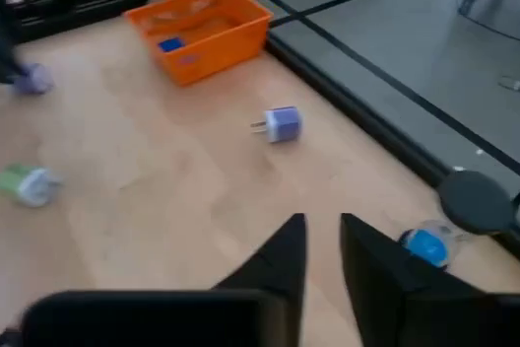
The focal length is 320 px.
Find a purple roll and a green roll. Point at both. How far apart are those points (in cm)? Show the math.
Purple roll: pixel (281, 124), depth ≈ 32.9 cm
Green roll: pixel (26, 183), depth ≈ 26.9 cm
Gap across the image ≈ 22.2 cm
Depth gap = 32.9 − 26.9 = 6.0 cm
Distance = √(gap across the image² + depth gap²) = √(22.2² + 6.0²) = 23.0 cm
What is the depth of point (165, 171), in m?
0.32
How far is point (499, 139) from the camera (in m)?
1.52
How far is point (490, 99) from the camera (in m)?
1.70
